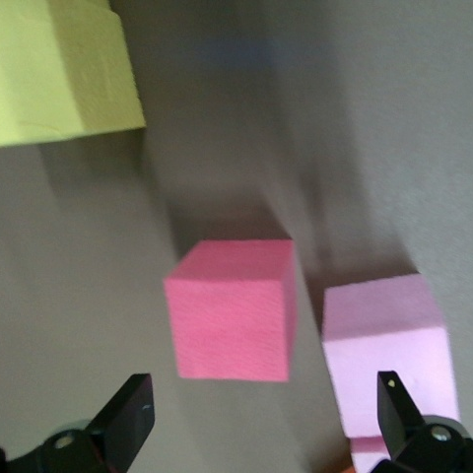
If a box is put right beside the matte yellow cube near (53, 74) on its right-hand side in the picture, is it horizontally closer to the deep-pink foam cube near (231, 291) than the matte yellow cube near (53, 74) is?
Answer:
Yes.
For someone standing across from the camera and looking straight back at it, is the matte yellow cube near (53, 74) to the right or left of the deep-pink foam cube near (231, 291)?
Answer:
Right.
